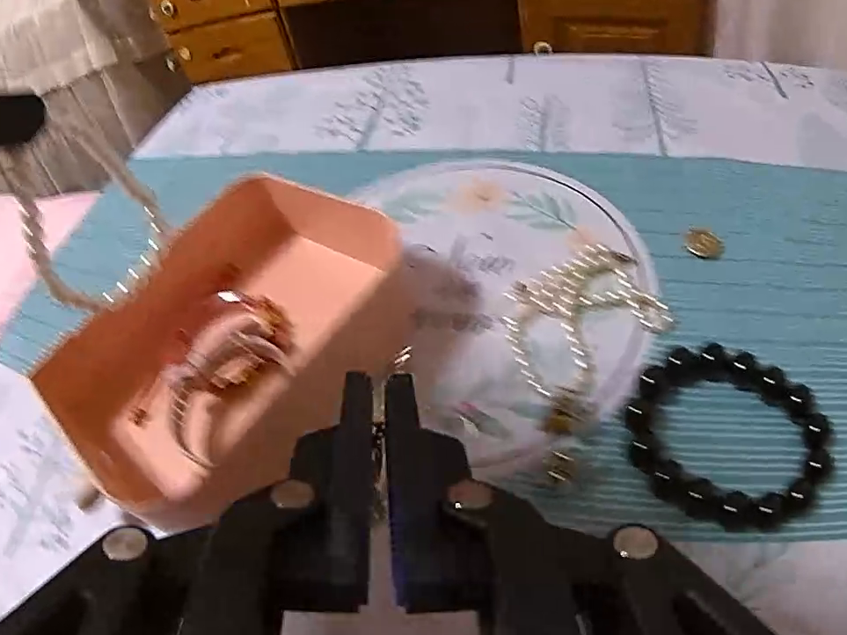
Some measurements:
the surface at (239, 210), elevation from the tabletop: 3.1cm.
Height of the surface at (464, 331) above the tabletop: 0.0cm.
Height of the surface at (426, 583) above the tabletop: 12.5cm.
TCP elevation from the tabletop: 9.3cm.
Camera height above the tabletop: 20.6cm.
